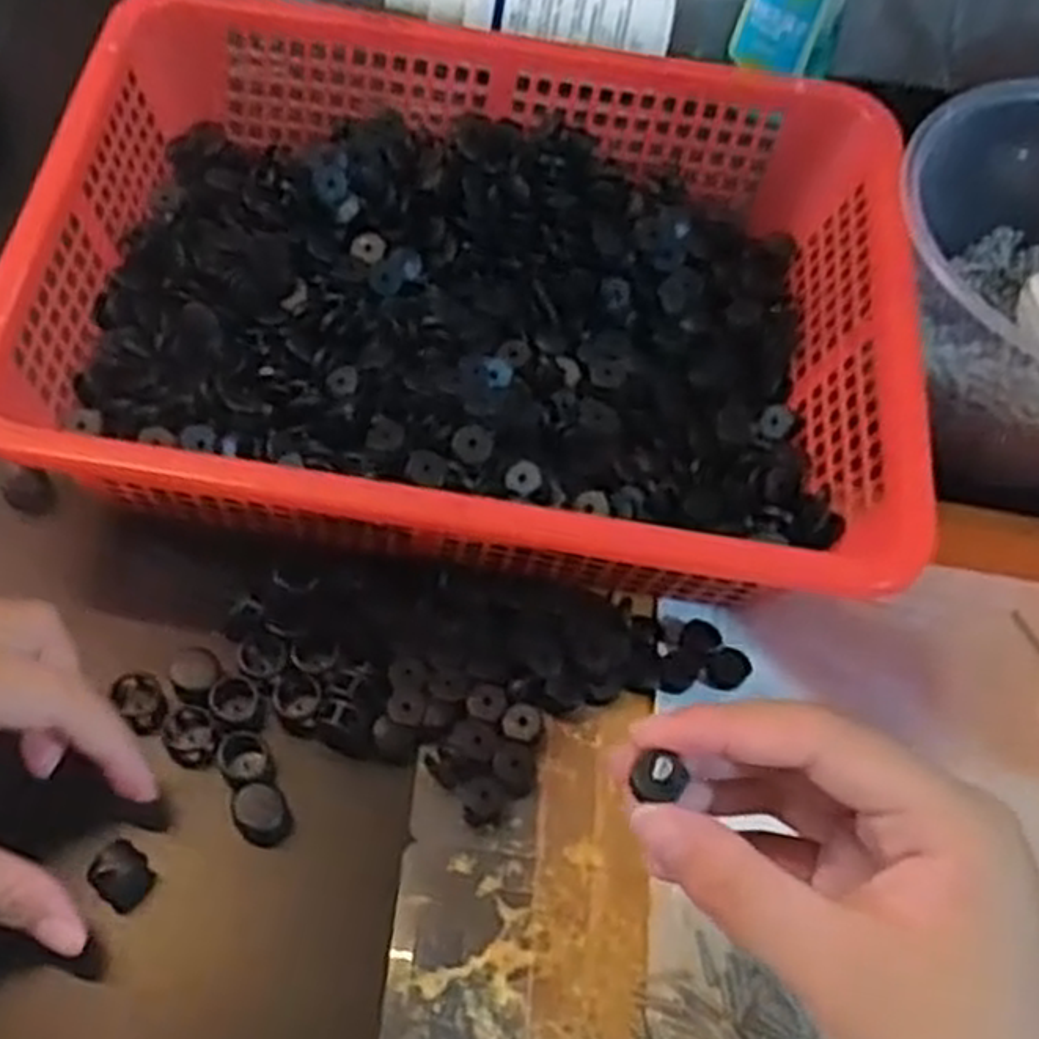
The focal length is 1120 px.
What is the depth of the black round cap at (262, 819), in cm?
35.6
